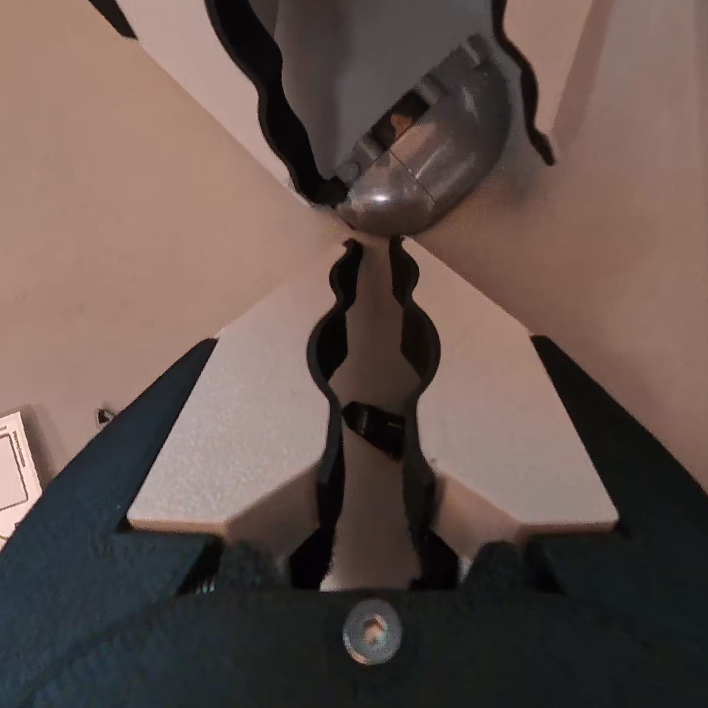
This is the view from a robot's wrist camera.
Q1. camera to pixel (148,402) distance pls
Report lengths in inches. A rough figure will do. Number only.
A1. 3

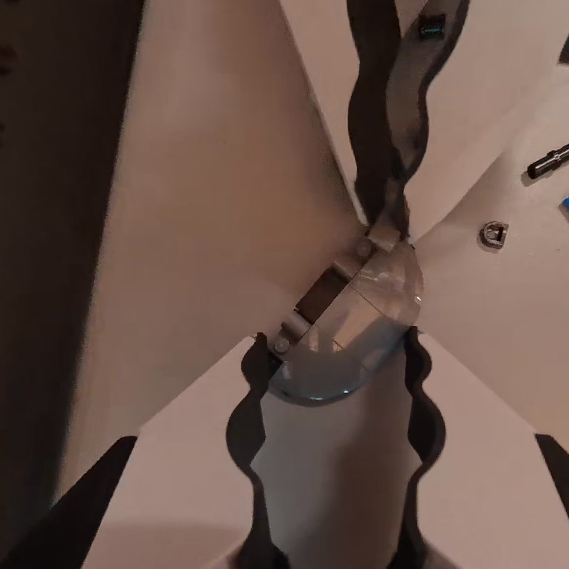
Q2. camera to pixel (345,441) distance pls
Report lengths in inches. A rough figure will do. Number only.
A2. 6

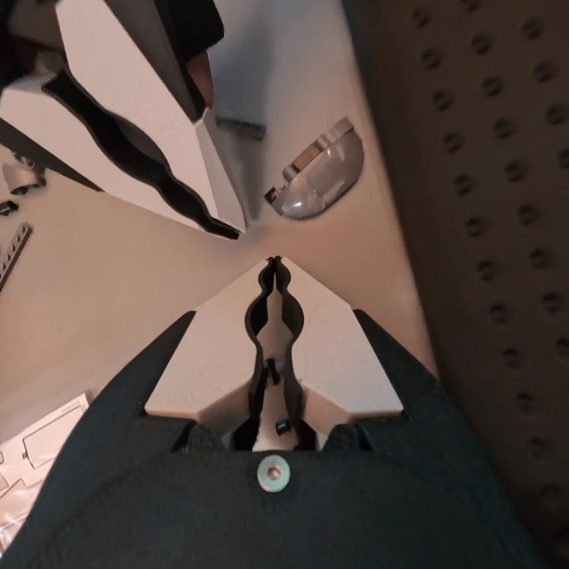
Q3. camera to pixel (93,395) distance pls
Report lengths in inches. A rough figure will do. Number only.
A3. 7

